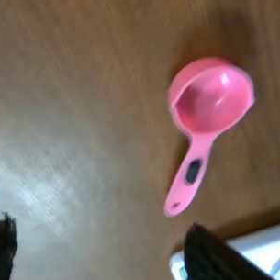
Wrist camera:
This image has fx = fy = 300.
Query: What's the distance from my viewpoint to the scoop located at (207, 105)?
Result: Roughly 19.8 cm
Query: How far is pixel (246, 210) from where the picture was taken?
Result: Roughly 27.7 cm
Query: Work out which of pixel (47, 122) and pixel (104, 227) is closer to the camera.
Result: Pixel (47, 122)
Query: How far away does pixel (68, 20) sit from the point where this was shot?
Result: Roughly 15.6 cm
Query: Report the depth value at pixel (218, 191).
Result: Roughly 25.6 cm
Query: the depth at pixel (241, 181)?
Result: Roughly 25.4 cm
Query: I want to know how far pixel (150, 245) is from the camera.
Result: Roughly 28.3 cm
